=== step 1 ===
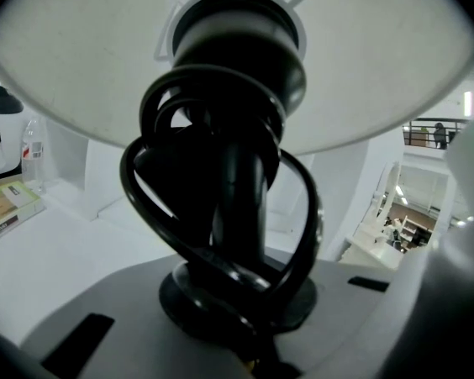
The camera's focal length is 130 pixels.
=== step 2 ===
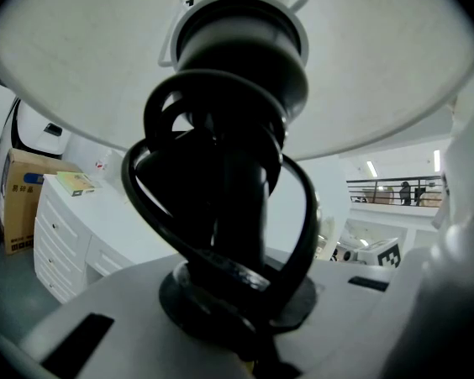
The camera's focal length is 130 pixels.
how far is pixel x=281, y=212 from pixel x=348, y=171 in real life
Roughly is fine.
536 centimeters
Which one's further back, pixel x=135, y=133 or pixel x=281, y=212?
pixel x=281, y=212
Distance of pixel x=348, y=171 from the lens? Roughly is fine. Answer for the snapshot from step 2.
436 centimeters
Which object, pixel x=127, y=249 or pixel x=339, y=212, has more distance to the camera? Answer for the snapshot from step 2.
pixel x=339, y=212
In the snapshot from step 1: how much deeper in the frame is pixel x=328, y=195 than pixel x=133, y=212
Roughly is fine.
13 centimeters
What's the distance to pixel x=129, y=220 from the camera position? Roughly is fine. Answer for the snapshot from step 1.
27 centimeters
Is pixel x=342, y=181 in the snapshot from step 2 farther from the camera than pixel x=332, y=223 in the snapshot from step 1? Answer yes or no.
yes
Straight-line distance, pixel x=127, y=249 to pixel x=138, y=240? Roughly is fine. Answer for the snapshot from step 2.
10 centimeters
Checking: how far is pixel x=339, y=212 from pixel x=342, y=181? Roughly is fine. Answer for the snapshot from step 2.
45 centimeters
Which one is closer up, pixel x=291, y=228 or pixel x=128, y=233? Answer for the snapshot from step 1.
pixel x=128, y=233
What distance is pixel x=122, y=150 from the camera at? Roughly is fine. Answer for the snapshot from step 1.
26 centimeters
